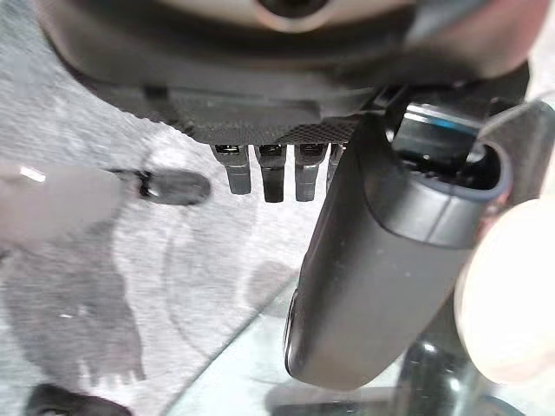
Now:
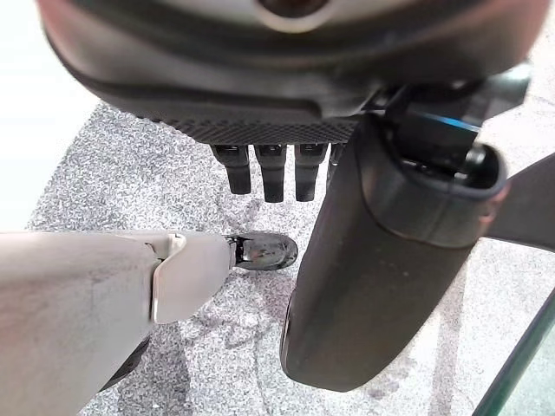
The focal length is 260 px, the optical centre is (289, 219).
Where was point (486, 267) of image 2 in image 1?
hidden
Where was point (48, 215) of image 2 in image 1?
out of view
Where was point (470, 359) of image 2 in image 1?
hidden
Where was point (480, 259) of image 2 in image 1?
hidden
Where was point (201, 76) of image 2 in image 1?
on the gripper
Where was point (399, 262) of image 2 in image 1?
on the gripper
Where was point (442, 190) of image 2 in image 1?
on the gripper
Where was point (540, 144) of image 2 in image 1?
hidden
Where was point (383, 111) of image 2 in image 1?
on the gripper
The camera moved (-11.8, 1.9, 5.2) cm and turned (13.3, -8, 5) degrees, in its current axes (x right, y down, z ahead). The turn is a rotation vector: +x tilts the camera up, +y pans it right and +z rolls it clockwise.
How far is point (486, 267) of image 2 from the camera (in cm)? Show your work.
Match in image 1: hidden, so can't triangulate
Depth by eye ≈ 54.0 cm
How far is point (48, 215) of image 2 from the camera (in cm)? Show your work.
Match in image 1: out of view, so can't triangulate
Depth by eye ≈ 45.7 cm
